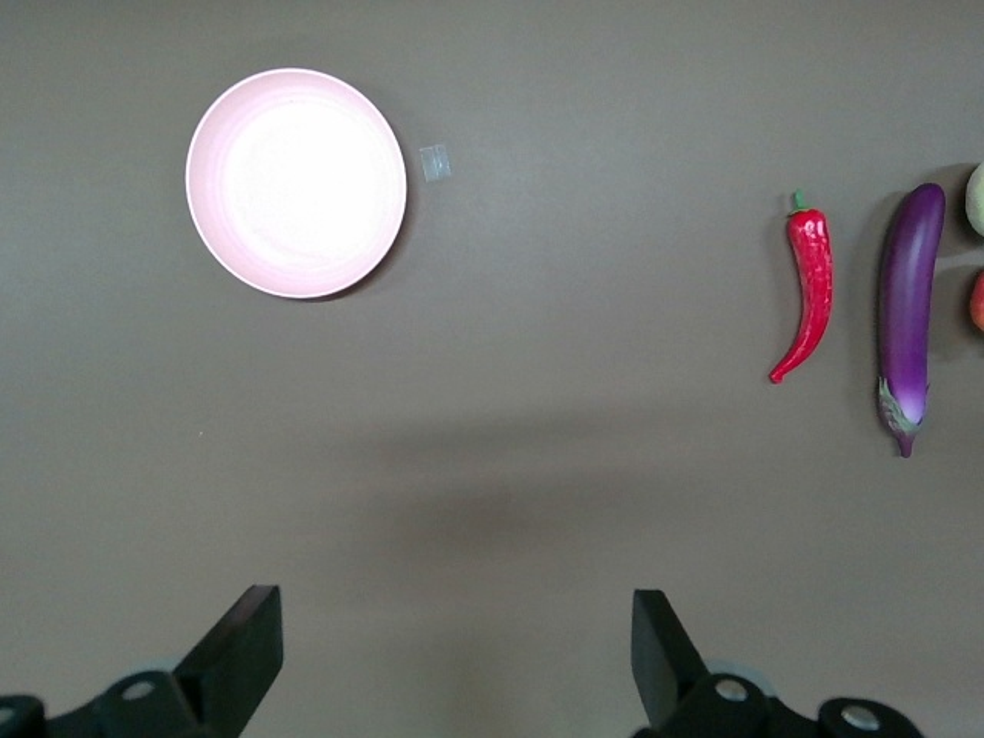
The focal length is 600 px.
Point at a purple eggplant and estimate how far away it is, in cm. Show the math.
Pixel: (906, 317)
Opposite edges: (893, 436), (917, 188)
Span in pixels = √((917 − 893)² + (436 − 188)²) = 249 px
Physical span ≈ 22.6 cm
Distance from the camera = focal length × physical span ÷ span in pixels = 600 × 22.6 ÷ 249 = 54.5 cm
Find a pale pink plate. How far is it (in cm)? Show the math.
Pixel: (294, 180)
Opposite edges: (214, 101), (377, 264)
Span in pixels = √((377 − 214)² + (264 − 101)²) = 231 px
Physical span ≈ 19.9 cm
Distance from the camera = focal length × physical span ÷ span in pixels = 600 × 19.9 ÷ 231 = 51.7 cm
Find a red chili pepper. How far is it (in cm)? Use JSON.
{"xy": [809, 285], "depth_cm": 54.1}
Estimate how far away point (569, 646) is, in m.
0.61
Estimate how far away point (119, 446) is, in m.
0.59
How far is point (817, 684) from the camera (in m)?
0.61
